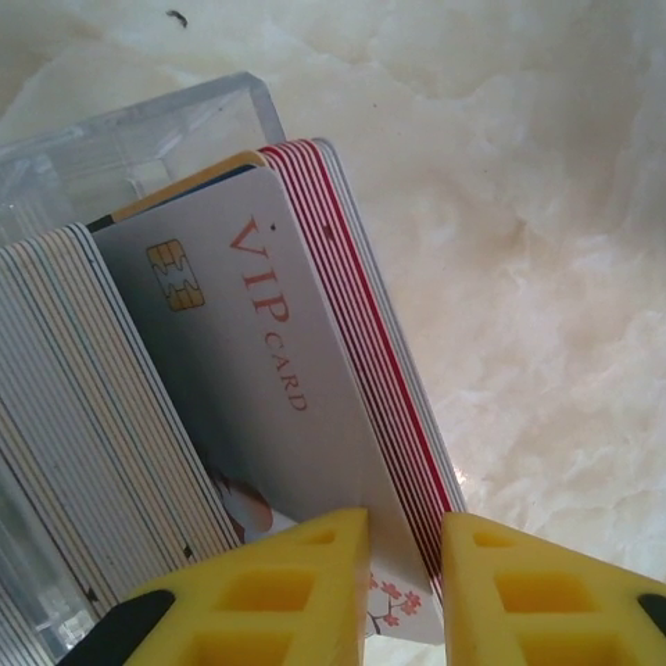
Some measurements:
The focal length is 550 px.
- left-right and up-down from the gripper's centerline to the gold chip located at 172,272: left: 4 centimetres, up: 4 centimetres
- distance from camera to the gold chip located at 172,272: 8 centimetres
- move to the credit cards located at 246,348 in tool frame: left: 2 centimetres, up: 3 centimetres, forward: 0 centimetres
